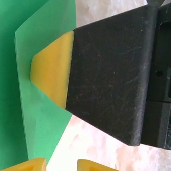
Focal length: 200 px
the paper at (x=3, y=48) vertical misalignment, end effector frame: 43 mm up
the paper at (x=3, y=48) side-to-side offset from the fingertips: 37 mm to the left
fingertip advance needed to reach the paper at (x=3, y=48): 56 mm
